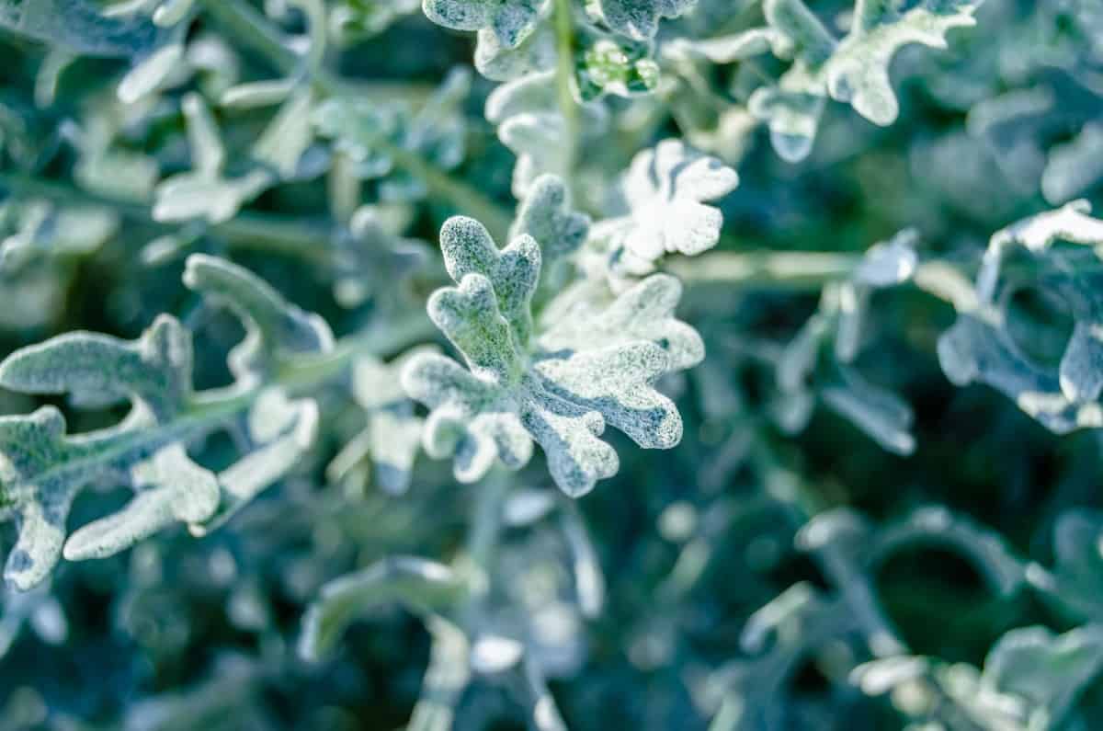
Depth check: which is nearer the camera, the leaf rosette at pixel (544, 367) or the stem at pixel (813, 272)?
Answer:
The leaf rosette.
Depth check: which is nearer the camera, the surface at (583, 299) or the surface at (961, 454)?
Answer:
The surface at (583, 299).
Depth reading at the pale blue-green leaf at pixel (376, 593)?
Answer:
About 35.3 cm.
